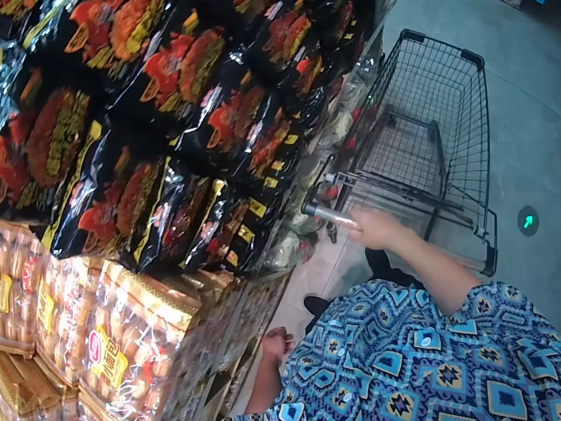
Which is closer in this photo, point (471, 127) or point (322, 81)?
point (322, 81)

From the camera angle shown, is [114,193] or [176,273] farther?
[176,273]

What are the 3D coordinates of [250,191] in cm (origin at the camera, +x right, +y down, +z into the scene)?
(-6.7, -4.3, 65.7)

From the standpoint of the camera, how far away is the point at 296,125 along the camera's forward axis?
0.675 m

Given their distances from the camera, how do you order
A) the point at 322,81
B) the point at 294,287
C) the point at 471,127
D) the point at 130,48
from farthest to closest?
1. the point at 294,287
2. the point at 471,127
3. the point at 322,81
4. the point at 130,48

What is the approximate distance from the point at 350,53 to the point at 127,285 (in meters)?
0.760

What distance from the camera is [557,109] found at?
1184 millimetres

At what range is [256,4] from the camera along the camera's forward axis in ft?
1.298

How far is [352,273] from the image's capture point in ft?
4.648

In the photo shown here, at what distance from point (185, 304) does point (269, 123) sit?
376 mm

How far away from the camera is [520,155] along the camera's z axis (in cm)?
125.7

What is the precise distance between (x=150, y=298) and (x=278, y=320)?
108.4cm

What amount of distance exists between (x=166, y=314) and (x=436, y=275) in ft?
1.496

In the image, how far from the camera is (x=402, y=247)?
0.483m

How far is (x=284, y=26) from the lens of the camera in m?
0.472

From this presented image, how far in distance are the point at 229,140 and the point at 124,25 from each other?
0.906 feet

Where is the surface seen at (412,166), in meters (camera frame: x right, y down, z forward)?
(0.508, -0.173, 1.038)

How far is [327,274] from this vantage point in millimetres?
1422

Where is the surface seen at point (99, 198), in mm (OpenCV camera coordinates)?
(-234, -15, 320)

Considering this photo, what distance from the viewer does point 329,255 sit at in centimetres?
143.6

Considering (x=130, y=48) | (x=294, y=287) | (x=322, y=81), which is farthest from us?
(x=294, y=287)

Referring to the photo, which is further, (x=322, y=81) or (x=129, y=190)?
(x=322, y=81)

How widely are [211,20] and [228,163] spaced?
0.272m
